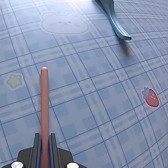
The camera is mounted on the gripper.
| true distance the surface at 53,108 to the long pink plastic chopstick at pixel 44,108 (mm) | 9 |
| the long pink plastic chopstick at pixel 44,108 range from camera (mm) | 132 |
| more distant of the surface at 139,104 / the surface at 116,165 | surface at 139,104 |
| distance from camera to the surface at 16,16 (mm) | 177 |
